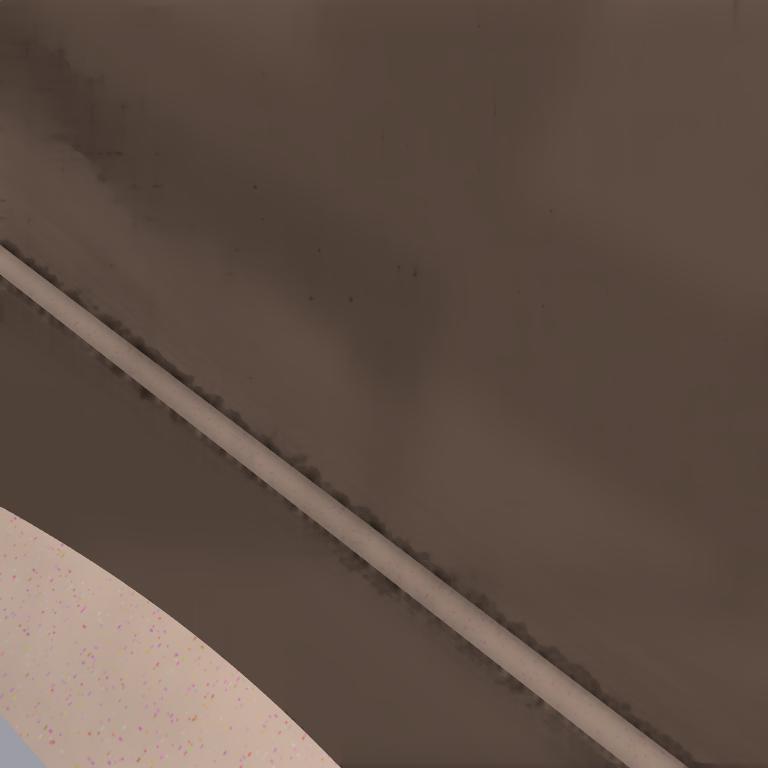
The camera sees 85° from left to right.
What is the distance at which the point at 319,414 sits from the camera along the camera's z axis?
1.266ft

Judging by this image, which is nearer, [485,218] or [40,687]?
[485,218]

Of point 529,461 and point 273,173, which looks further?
point 529,461

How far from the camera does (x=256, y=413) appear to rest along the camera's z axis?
2.304 feet

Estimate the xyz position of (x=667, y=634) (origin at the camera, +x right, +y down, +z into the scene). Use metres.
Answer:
(0.178, 0.157, 0.260)

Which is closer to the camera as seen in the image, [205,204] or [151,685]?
[205,204]

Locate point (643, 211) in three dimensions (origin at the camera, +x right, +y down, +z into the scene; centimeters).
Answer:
(4.6, -3.1, 7.3)

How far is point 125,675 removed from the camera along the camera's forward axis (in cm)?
101.7

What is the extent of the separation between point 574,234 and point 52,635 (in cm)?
146.1

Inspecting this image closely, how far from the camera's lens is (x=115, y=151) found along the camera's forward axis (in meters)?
0.196

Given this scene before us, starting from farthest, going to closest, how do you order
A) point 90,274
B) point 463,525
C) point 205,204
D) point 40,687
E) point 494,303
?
point 40,687 → point 90,274 → point 463,525 → point 205,204 → point 494,303

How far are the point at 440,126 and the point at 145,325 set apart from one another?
72.9cm

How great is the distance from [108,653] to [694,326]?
1391 millimetres

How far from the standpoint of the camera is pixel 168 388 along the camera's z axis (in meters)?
1.319

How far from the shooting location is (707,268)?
0.244 feet

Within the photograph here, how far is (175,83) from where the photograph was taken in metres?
0.127

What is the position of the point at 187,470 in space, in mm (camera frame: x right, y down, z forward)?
(-31, 13, 65)

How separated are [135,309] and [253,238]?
52.8 centimetres

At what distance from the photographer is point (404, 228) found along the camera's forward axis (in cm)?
11.5

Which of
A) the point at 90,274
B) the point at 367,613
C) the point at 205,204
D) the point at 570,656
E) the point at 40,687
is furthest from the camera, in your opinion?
the point at 40,687

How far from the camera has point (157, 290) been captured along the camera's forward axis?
396mm

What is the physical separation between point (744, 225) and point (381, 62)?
71 millimetres
